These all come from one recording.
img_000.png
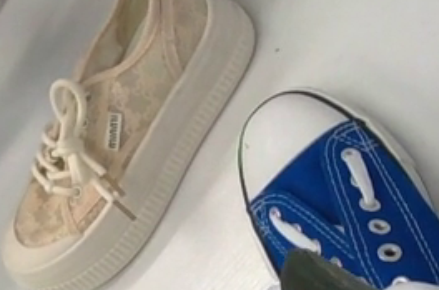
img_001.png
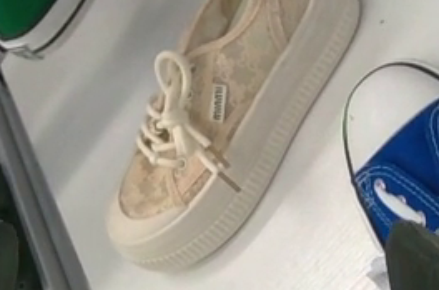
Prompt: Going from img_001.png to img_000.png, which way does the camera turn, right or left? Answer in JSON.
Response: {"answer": "right"}

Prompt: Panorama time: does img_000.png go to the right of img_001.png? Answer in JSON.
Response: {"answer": "yes"}

